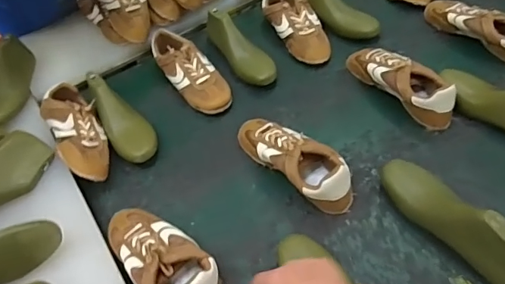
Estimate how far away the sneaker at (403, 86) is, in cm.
81.7
